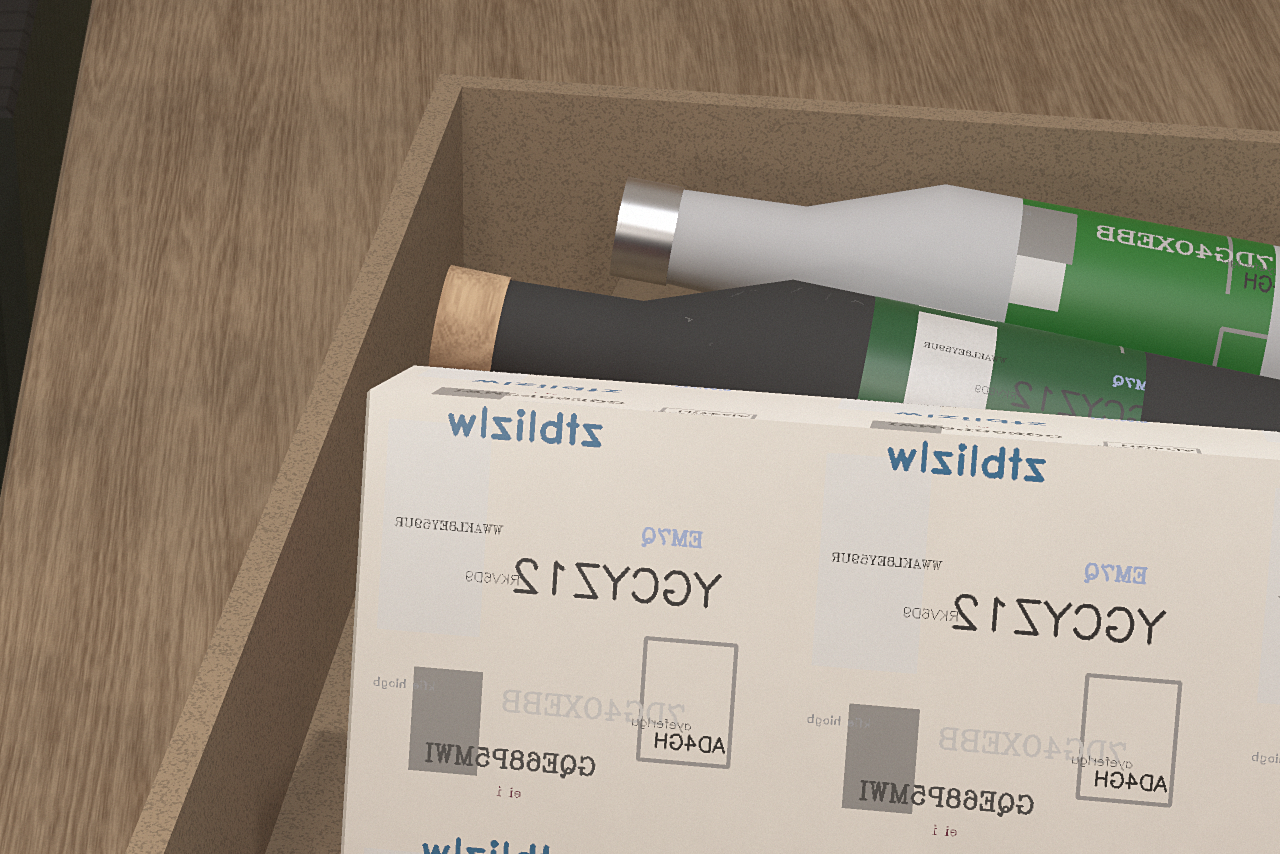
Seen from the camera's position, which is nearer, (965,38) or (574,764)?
(574,764)

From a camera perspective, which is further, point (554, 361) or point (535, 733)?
point (554, 361)

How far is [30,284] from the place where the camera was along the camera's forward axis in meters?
2.018

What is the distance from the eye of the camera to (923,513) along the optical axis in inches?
29.31

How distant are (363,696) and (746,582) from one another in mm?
85

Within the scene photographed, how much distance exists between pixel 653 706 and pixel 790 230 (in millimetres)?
327

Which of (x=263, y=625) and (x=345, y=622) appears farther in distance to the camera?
(x=345, y=622)

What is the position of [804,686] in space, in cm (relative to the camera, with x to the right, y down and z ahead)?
(3.4, 5.4, 75.1)

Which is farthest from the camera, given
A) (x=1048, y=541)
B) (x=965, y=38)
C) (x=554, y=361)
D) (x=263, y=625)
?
(x=965, y=38)

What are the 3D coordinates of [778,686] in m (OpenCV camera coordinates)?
(0.029, 0.054, 0.752)

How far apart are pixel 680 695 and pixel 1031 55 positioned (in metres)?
0.647

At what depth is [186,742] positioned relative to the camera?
2.774 feet

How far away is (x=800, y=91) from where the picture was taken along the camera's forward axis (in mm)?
1325

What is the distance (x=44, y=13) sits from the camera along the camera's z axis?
2.109 m

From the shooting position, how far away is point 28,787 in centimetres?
95.4

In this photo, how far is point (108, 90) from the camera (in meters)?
1.317

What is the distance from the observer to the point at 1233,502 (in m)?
0.737

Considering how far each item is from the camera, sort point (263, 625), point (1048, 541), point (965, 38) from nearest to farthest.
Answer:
1. point (1048, 541)
2. point (263, 625)
3. point (965, 38)

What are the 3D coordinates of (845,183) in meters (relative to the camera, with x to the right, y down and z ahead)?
(0.066, -0.078, 1.151)

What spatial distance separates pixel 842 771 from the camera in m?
0.752

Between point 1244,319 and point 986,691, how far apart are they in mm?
320

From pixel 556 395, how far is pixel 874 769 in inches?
4.08

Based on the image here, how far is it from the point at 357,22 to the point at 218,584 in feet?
1.272
